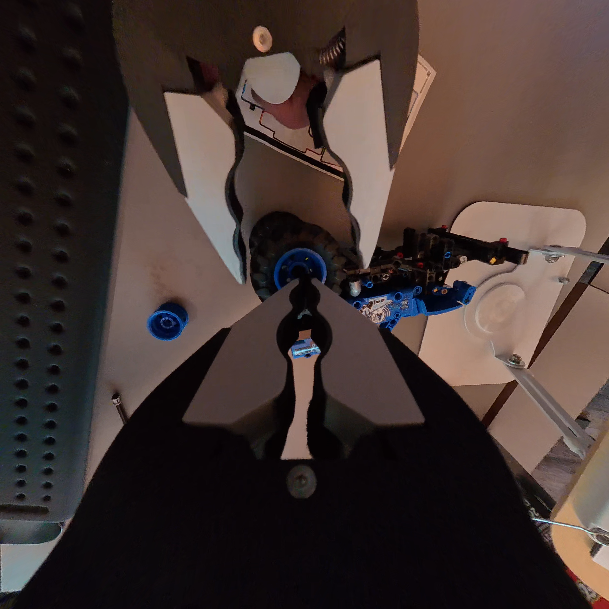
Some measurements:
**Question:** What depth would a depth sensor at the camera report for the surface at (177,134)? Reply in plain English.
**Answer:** About 0.106 metres.

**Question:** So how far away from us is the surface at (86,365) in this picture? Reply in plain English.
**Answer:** About 0.241 metres.

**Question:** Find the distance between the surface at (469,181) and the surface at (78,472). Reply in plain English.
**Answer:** Roughly 0.515 metres.

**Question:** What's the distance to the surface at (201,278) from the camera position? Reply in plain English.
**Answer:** The surface at (201,278) sits about 0.244 metres away.

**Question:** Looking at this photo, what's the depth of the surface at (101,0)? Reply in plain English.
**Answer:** 0.156 metres from the camera.

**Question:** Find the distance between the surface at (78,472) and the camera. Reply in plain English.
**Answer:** The camera is 0.283 metres from the surface at (78,472).

